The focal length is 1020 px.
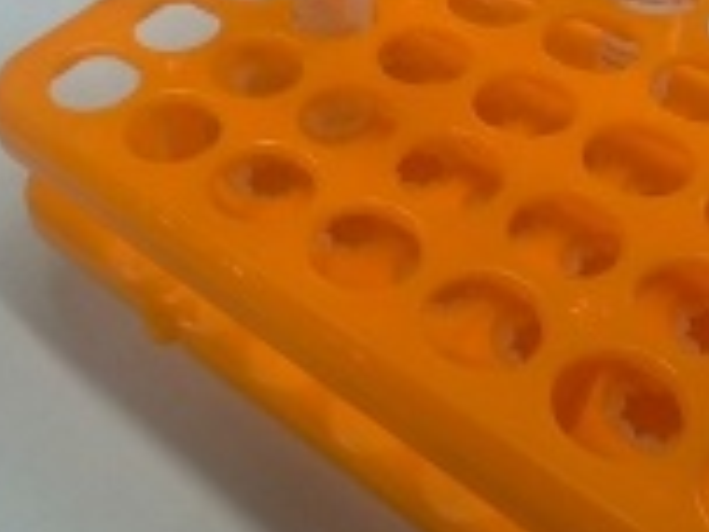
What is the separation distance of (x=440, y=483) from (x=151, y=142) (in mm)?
79

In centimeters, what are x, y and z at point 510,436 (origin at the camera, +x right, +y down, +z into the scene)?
(2.1, 2.3, 14.2)

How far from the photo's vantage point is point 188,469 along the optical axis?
192 millimetres

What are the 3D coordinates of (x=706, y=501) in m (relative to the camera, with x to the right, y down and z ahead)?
(0.045, 0.030, 0.137)

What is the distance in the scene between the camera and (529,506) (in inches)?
5.55

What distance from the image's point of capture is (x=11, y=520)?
184 millimetres

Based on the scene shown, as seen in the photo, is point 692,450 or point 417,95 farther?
point 417,95

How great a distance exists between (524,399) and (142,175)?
0.246 ft

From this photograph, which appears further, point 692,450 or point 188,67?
point 188,67

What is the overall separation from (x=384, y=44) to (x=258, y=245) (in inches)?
2.22

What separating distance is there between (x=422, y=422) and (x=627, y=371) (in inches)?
1.20

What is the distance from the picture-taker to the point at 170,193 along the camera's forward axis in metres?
0.171

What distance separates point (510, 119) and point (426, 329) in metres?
0.054

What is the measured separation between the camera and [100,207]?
0.581ft

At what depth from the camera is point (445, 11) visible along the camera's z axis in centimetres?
20.2

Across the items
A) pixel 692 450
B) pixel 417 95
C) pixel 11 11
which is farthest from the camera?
pixel 11 11

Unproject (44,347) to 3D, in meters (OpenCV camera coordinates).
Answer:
(-0.066, 0.017, 0.209)

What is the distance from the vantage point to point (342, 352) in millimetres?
153

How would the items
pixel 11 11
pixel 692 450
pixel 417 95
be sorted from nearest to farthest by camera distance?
pixel 692 450 < pixel 417 95 < pixel 11 11

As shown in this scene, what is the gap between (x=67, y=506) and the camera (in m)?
0.186

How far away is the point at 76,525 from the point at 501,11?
0.130 m

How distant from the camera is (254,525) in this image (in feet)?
0.607
